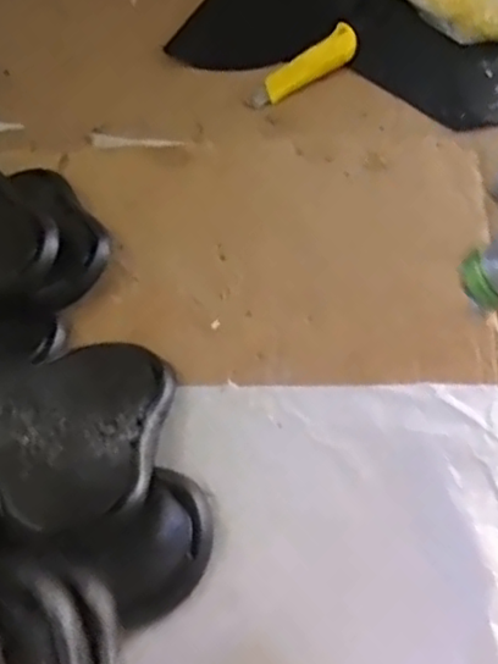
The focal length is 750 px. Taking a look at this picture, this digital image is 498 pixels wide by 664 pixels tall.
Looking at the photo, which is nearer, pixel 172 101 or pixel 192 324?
pixel 192 324

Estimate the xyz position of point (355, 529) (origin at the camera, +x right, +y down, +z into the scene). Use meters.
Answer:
(0.082, 0.149, 0.575)

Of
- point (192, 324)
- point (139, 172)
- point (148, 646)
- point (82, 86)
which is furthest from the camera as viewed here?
point (82, 86)

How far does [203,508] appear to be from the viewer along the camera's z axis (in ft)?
1.925

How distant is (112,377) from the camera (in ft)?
2.063

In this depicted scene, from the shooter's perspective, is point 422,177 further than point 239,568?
Yes

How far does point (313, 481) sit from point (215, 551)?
3.52 inches

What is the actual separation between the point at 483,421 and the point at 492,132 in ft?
1.054

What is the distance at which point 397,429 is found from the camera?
23.60 inches

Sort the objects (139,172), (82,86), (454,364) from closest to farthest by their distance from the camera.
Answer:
(454,364) < (139,172) < (82,86)

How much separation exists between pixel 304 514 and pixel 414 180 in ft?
1.069

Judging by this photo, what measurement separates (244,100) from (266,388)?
1.167 feet

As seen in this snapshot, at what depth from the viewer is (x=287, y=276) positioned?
675 mm

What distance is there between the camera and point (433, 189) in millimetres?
690

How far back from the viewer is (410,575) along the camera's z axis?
553mm

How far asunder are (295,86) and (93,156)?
228 millimetres

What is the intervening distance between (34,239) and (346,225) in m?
0.279

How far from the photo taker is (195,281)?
70.1 cm

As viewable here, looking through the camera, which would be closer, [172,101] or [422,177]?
[422,177]

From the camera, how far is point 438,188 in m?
0.691

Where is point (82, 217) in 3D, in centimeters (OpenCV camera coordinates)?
(-15.3, -10.7, 71.5)

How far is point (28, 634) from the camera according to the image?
406mm

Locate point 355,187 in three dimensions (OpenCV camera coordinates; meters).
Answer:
(0.101, -0.137, 0.695)
